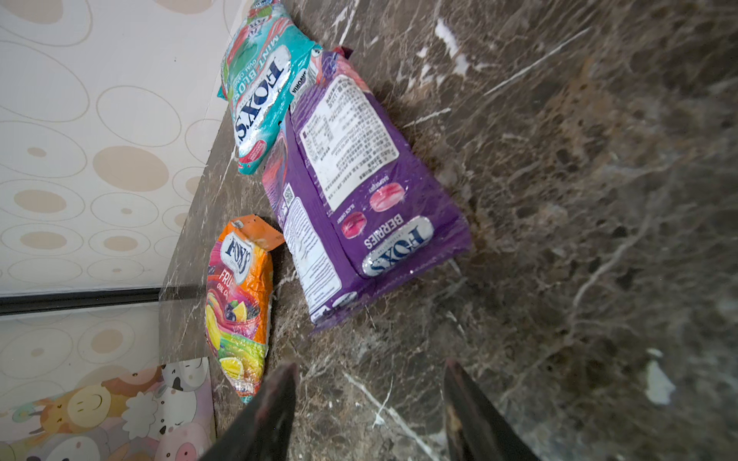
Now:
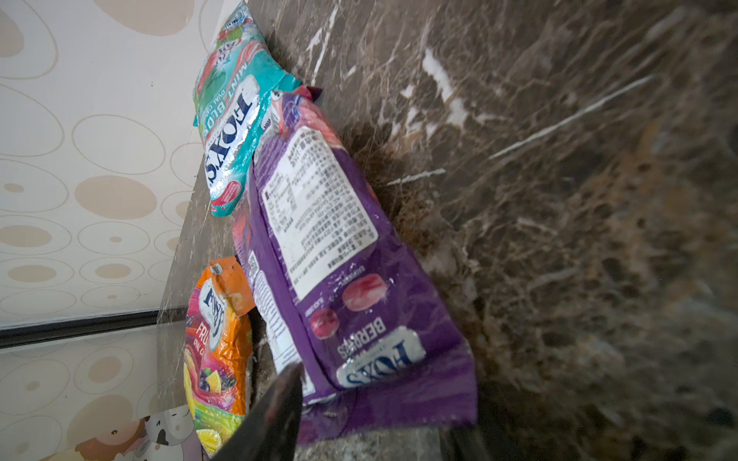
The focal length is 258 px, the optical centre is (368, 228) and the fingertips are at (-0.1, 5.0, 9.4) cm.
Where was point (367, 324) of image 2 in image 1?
[389, 220]
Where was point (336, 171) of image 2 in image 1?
[367, 107]
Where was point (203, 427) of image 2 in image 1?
[227, 355]
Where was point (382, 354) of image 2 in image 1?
[400, 239]
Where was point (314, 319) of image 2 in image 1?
[345, 223]
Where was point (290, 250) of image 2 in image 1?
[325, 174]
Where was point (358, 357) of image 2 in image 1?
[381, 246]
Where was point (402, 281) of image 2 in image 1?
[417, 183]
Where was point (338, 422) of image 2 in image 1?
[358, 308]
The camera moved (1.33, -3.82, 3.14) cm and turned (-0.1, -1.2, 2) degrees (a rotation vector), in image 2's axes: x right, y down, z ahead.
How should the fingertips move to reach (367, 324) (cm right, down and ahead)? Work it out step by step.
Match in image 1: (389, 220)
Lens distortion: small
With the camera's turn undone = (389, 220) rotated by (0.1, 1.2, -2) degrees = (394, 219)
Parallax in y = 219 − 324 = -105 px
Pixels from centre = 219 − 228 = -9 px
Depth = (focal length × move down − pixels from centre × move ahead) / parallax = (258 × (-3.82) − (-9) × 3.14) / (-105) = (-985.56 − (-28.26)) / (-105) = -957.3 / (-105) = 9.1 cm
Right of the camera ≈ -0.1 cm
Down from the camera ≈ 3.2 cm
From the fingertips = (right, down, depth) − fingertips = (-0.1, 3.2, 9.1) − (-0.1, 5.0, 9.4) = (0.0, -1.8, -0.3) cm
Between the fingers? maybe
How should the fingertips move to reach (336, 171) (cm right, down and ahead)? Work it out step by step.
Match in image 1: (367, 107)
Lens distortion: small, but non-square pixels can throw off triangulation
Depth by eye ≈ 10.6 cm
Right of the camera = (x − centre x) × depth / focal length = (336 − 368) × 10.6 / 258 = -1.3 cm
Down from the camera = (y − centre y) × depth / focal length = (171 − 228) × 10.6 / 258 = -2.3 cm
From the fingertips = (right, down, depth) − fingertips = (-1.3, -2.3, 10.6) − (-0.1, 5.0, 9.4) = (-1.2, -7.3, 1.2) cm
Between the fingers? no
